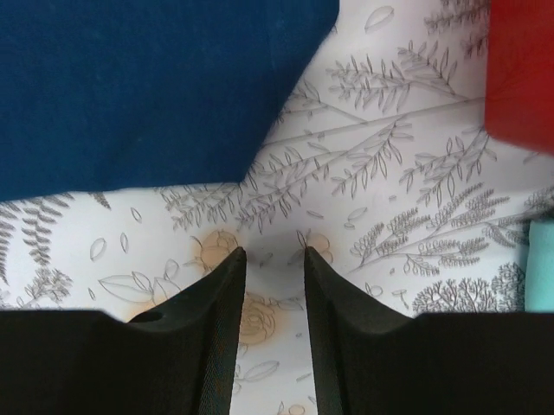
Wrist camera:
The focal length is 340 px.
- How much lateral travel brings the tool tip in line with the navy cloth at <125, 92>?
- 5.8 centimeters to the left.
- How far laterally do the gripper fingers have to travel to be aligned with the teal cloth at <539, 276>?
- 11.2 centimeters to the right.
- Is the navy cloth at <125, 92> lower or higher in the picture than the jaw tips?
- Higher.
